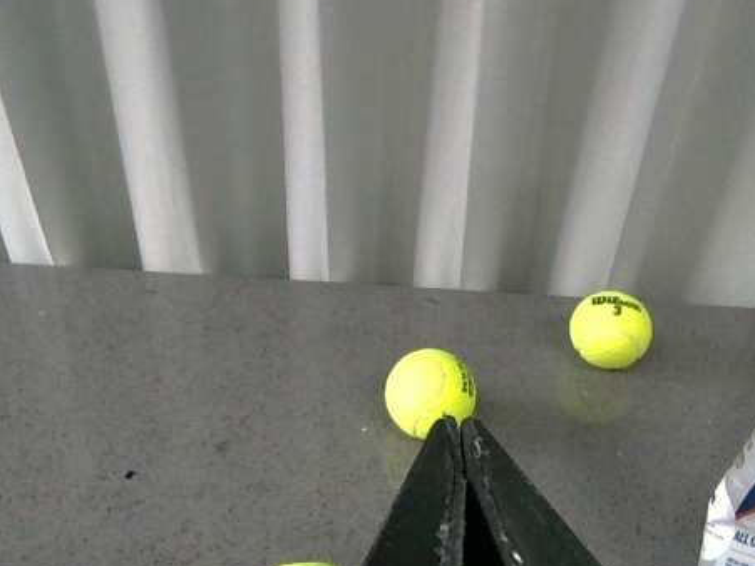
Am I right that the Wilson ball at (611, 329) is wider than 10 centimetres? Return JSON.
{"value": false}
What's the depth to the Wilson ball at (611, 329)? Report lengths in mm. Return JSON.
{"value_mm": 568}
